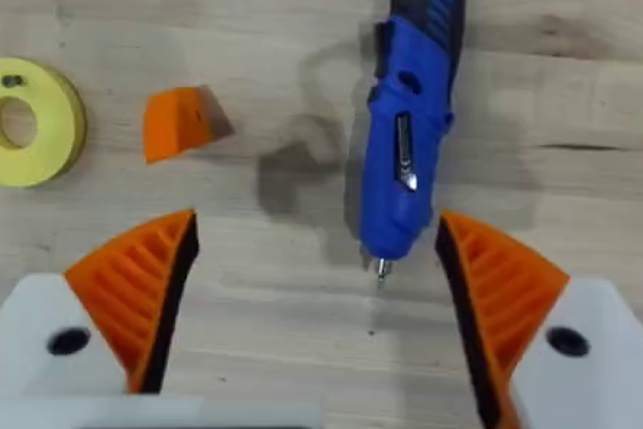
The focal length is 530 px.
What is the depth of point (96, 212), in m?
0.39
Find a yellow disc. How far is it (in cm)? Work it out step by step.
Pixel: (12, 165)
Endpoints: (17, 58), (17, 186)
Size in pixels = 186 − 58 = 128 px
Real size ≈ 8.8 cm
Depth = focal length × real size / size in pixels = 530 × 8.8 / 128 = 36.4 cm
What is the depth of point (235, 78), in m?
0.37
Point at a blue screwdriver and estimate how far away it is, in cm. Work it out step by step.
Pixel: (420, 32)
Endpoints: (369, 104), (452, 113)
Size in pixels = √((452 − 369)² + (113 − 104)²) = 83 px
Real size ≈ 5.3 cm
Depth = focal length × real size / size in pixels = 530 × 5.3 / 83 = 33.8 cm
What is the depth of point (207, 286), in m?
0.40
